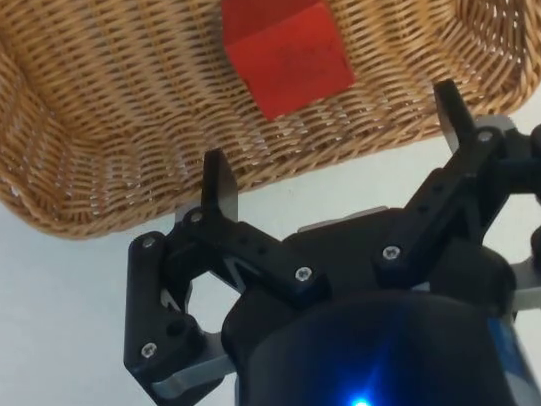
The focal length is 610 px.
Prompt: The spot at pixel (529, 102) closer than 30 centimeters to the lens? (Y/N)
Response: N

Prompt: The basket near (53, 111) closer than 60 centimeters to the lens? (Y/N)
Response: Y

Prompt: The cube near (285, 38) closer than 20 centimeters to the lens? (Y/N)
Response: N

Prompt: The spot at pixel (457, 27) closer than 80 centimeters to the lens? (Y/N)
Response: Y

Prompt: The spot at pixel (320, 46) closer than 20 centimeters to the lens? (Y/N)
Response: N

